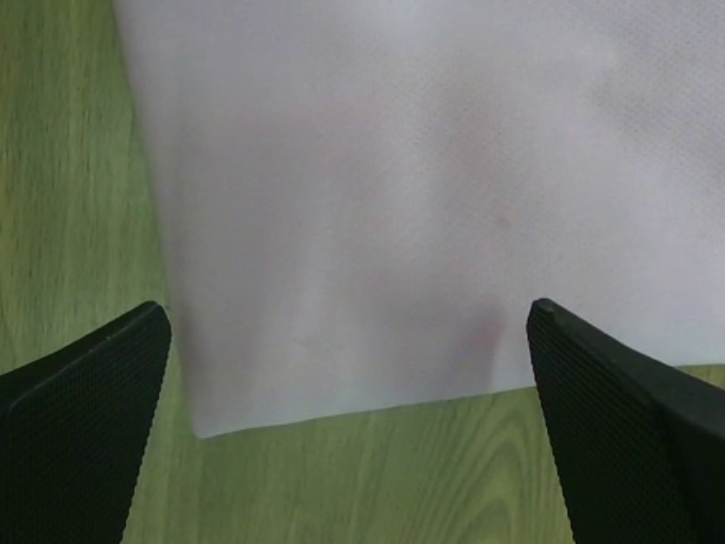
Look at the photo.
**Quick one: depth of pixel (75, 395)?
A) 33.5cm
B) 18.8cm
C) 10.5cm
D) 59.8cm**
C

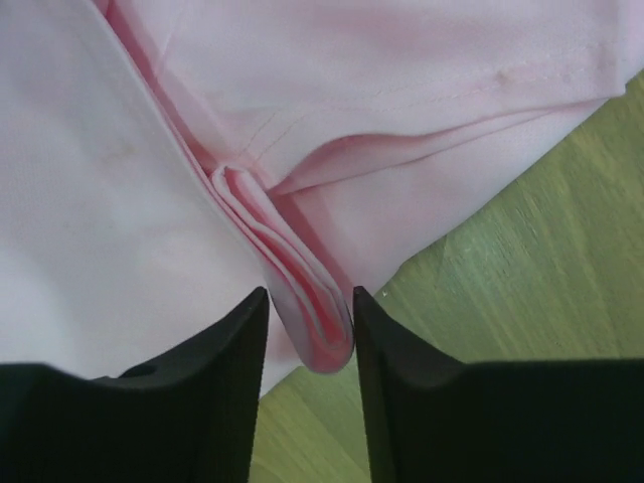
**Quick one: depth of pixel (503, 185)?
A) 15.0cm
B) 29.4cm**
A

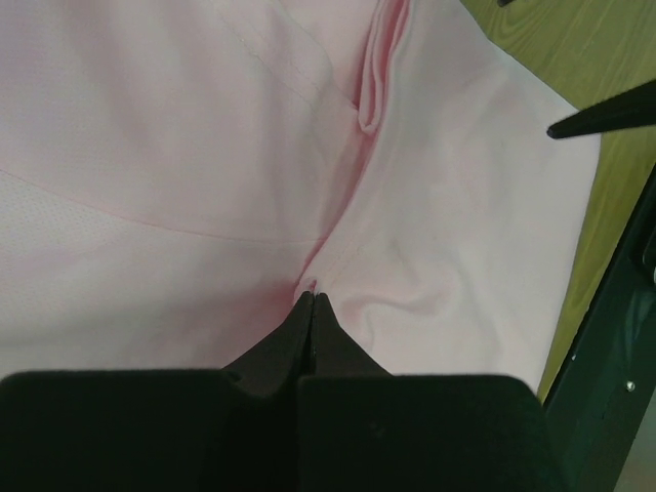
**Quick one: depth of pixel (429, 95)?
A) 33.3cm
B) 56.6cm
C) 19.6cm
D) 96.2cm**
C

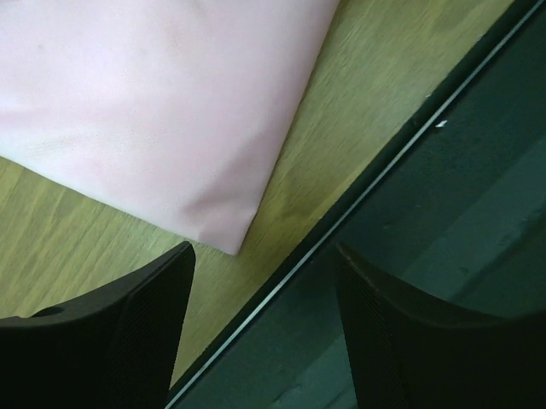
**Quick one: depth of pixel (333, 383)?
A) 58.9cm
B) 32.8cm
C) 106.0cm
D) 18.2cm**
D

